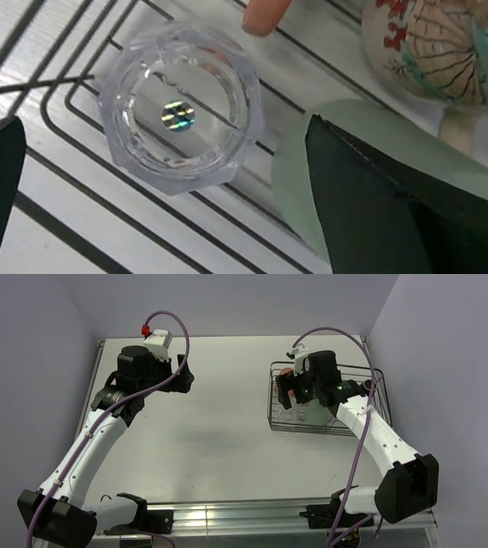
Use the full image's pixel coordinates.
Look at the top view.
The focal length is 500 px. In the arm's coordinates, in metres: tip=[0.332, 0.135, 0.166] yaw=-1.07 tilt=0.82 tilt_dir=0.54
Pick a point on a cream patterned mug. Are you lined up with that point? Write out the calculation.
Cream patterned mug: pixel (474, 27)
Spot straight below the gripper: (174, 107)
Offset right in the image ≈ 0.104 m
Offset up in the image ≈ 0.032 m
Image right, in the arm's axes = (cos(yaw), sin(yaw)) = (cos(-1.07), sin(-1.07)) = (0.480, -0.877)
Image up, in the arm's axes = (-sin(yaw), cos(yaw)) = (0.877, 0.480)
Move = offset right · image right + offset up · image up = 0.104 · (0.480, -0.877) + 0.032 · (0.877, 0.480) = (0.078, -0.076) m
Goal = tip + move = (0.332, 0.135) + (0.078, -0.076) = (0.410, 0.059) m
Length of the move = √(0.078² + (-0.076)²) = 0.109 m
Lined up (within 0.02 m)? 0.109 ≥ 0.02, so no
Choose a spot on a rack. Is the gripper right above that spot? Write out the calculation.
Rack: pixel (123, 269)
Spot straight below the gripper: (174, 107)
Offset right in the image ≈ -0.040 m
Offset up in the image ≈ -0.121 m
Image right, in the arm's axes = (cos(yaw), sin(yaw)) = (cos(-1.07), sin(-1.07)) = (0.480, -0.877)
Image up, in the arm's axes = (-sin(yaw), cos(yaw)) = (0.877, 0.480)
Move = offset right · image right + offset up · image up = -0.040 · (0.480, -0.877) + (-0.121) · (0.877, 0.480) = (-0.125, -0.023) m
Goal = tip + move = (0.332, 0.135) + (-0.125, -0.023) = (0.207, 0.112) m
Length of the move = √((-0.125)² + (-0.023)²) = 0.127 m
Lined up (within 0.02 m)? 0.127 ≥ 0.02, so no
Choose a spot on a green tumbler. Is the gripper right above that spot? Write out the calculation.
Green tumbler: pixel (295, 175)
Spot straight below the gripper: (174, 107)
Offset right in the image ≈ 0.058 m
Offset up in the image ≈ -0.041 m
Image right, in the arm's axes = (cos(yaw), sin(yaw)) = (cos(-1.07), sin(-1.07)) = (0.480, -0.877)
Image up, in the arm's axes = (-sin(yaw), cos(yaw)) = (0.877, 0.480)
Move = offset right · image right + offset up · image up = 0.058 · (0.480, -0.877) + (-0.041) · (0.877, 0.480) = (-0.008, -0.071) m
Goal = tip + move = (0.332, 0.135) + (-0.008, -0.071) = (0.324, 0.064) m
Length of the move = √((-0.008)² + (-0.071)²) = 0.071 m
Lined up (within 0.02 m)? 0.071 ≥ 0.02, so no
